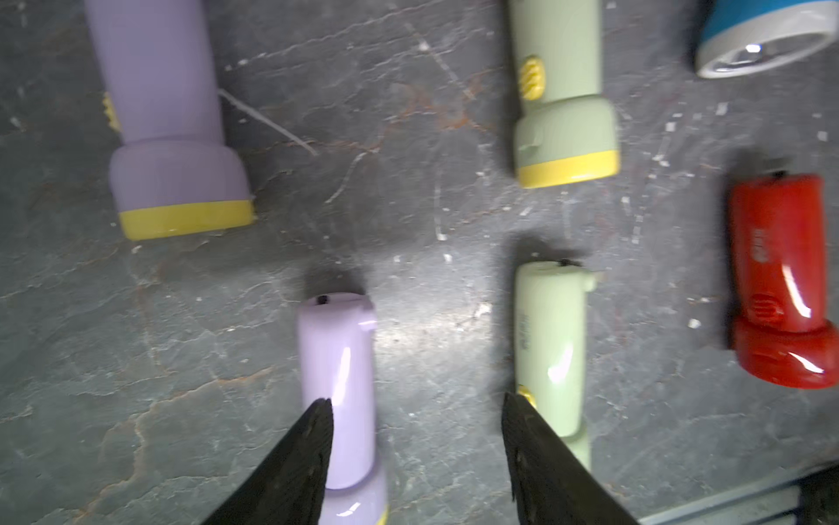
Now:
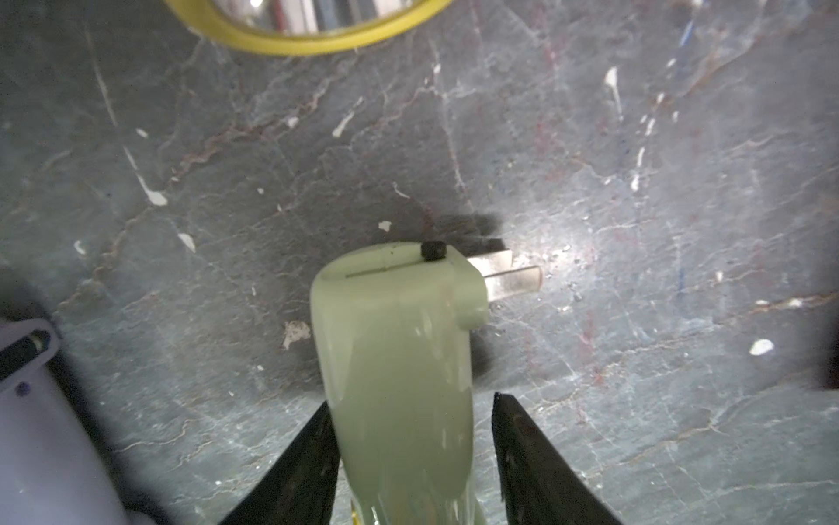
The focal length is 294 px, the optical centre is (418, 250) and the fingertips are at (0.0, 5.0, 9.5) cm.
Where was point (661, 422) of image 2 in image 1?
[654, 369]
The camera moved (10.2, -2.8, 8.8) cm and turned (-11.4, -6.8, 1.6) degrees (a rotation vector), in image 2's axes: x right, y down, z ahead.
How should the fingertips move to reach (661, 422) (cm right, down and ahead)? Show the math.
Match in image 1: (654, 369)
Lens distortion: small
With the camera's turn undone = (654, 369) rotated by (11.4, 6.8, -1.6) degrees = (703, 307)
Shift in y = 307 - 422 = -115 px
Pixels from centre = 307 - 250 = 57 px
Depth = (focal length · move down - pixels from centre · move ahead) / shift = (294 · (-2.8) - 57 · 8.8) / (-115) = (-823.2 - 501.6) / (-115) = -1324.8 / (-115) = 11.5 cm
Right of the camera ≈ 9.5 cm
Down from the camera ≈ 6.3 cm
Offset = (right, down, depth) - fingertips = (9.5, 6.3, 11.5) - (0.0, 5.0, 9.5) = (9.5, 1.3, 2.0) cm
Is that point where the fingertips would close? no
